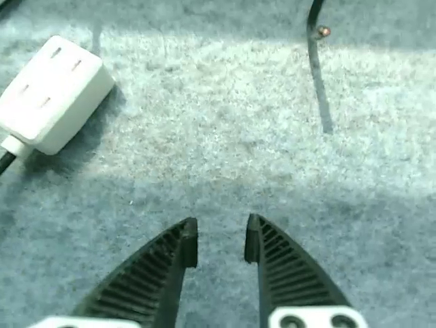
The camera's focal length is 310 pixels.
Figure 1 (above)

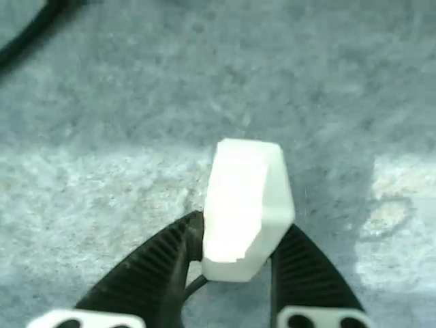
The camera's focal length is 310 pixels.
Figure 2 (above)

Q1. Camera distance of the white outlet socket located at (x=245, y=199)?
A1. The depth is 10.7 centimeters.

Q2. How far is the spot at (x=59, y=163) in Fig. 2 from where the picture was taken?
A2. It's 13.0 centimeters away.

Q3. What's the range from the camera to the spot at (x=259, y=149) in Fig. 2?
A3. Around 10.9 centimeters.

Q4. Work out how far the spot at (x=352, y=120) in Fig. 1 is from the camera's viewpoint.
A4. It's roughly 15.7 centimeters from the lens.

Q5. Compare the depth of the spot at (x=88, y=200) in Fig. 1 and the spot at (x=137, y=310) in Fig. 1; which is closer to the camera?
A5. the spot at (x=137, y=310) in Fig. 1

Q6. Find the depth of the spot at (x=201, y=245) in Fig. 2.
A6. About 11.3 centimeters.

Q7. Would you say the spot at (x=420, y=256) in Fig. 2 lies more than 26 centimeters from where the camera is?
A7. No.

